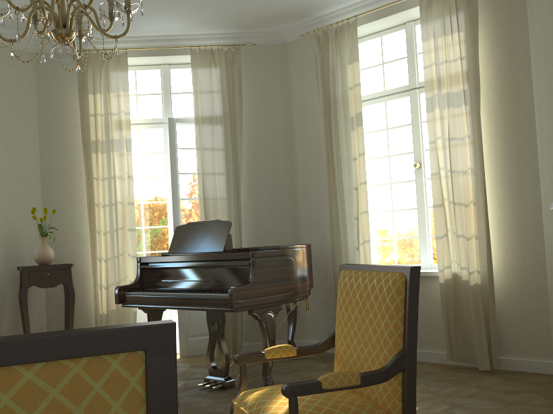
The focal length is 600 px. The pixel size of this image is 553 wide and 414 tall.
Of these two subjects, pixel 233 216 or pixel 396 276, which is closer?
pixel 396 276

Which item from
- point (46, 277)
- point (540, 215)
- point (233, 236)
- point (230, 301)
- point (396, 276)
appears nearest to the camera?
point (396, 276)

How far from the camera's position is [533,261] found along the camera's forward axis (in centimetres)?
503

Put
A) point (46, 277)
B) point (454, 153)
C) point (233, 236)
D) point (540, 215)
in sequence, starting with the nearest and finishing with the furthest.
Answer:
point (540, 215)
point (454, 153)
point (46, 277)
point (233, 236)

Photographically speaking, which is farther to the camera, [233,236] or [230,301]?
[233,236]

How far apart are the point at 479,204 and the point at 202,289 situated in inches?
97.6

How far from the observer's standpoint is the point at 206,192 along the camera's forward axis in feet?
21.2

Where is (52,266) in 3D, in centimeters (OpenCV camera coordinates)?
(-231, 62, 613)

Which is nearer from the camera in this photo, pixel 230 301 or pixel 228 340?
pixel 230 301

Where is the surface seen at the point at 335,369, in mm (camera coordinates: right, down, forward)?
(279, 773, 2817)

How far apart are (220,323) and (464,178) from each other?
97.1 inches

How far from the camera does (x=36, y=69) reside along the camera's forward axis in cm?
671

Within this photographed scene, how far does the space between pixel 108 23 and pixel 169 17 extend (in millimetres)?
651

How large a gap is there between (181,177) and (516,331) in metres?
3.83

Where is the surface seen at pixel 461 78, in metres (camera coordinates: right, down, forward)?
(1.63, -1.14, 5.31)

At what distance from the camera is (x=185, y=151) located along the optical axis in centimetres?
684

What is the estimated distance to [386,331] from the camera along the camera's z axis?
2.39m

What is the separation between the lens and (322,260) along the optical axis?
256 inches

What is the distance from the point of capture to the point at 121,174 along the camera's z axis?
6.53 m

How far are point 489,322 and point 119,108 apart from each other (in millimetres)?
4365

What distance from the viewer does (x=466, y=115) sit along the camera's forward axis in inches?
206

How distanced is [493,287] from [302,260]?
1.68 metres

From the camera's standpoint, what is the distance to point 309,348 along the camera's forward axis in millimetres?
2861
